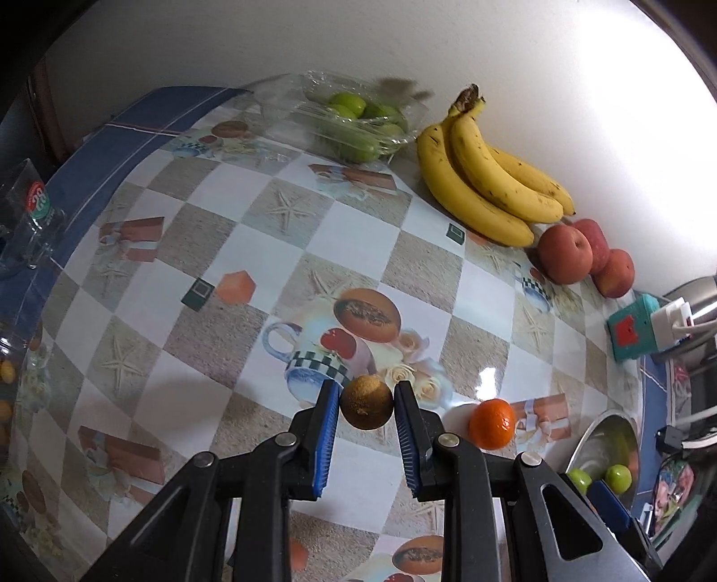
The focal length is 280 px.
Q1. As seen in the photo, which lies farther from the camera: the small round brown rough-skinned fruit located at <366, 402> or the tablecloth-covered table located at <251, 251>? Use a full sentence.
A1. Ranking the small round brown rough-skinned fruit located at <366, 402> and the tablecloth-covered table located at <251, 251> by depth, the farther comes out as the tablecloth-covered table.

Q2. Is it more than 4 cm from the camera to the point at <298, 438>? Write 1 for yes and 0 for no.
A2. 1

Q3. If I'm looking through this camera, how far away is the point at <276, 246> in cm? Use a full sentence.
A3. The z-distance from the camera to the point at <276, 246> is 22 cm.

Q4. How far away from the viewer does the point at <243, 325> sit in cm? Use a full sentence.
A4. The photo places the point at <243, 325> at a depth of 19 cm.

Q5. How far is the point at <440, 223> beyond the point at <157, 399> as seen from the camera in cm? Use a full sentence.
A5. The difference in camera distance, the point at <440, 223> minus the point at <157, 399>, is 11 cm.

